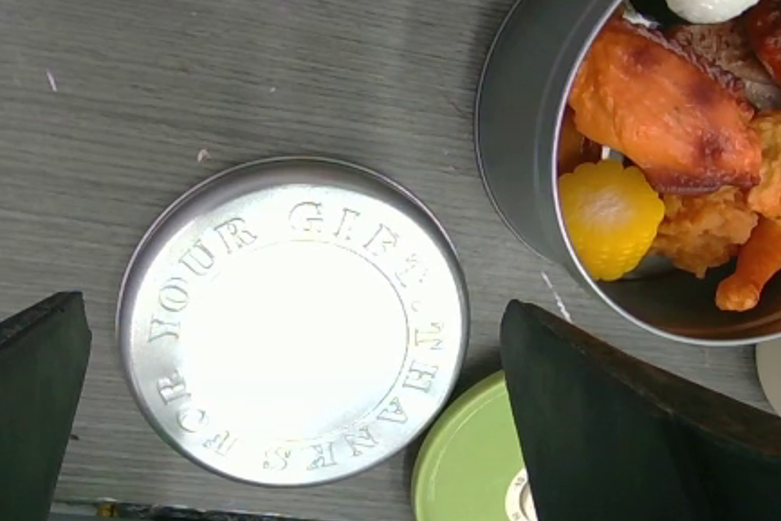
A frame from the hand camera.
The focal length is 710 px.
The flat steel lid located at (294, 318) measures 131mm across.
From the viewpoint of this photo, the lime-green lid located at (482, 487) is 295mm away.
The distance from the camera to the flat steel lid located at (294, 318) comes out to 260mm.
